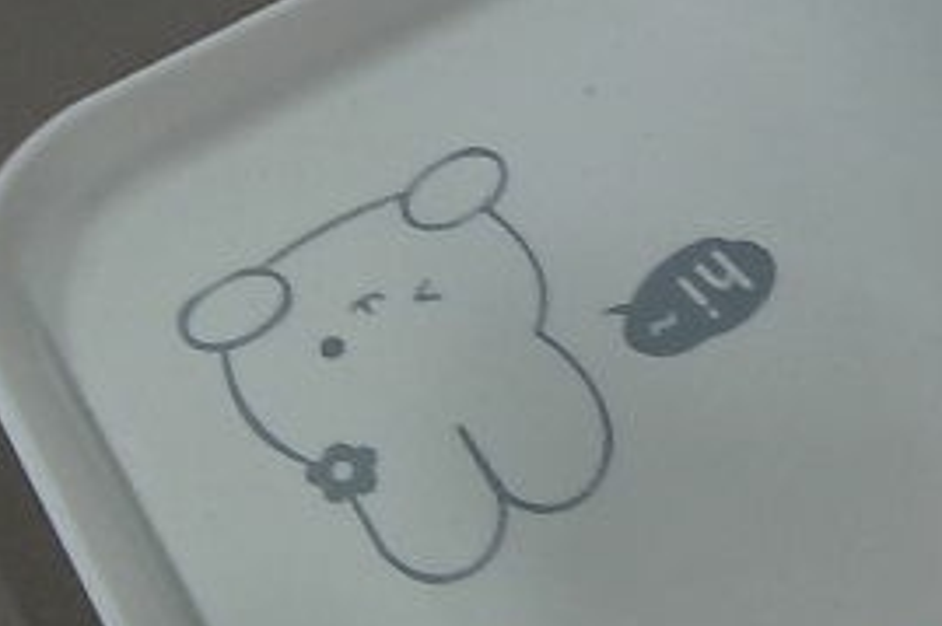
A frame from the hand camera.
how long the speech bubble in real life
Tell me briefly.
around 28 mm
Hey, how wide's the speech bubble? Tell me briefly.
15 mm or so.
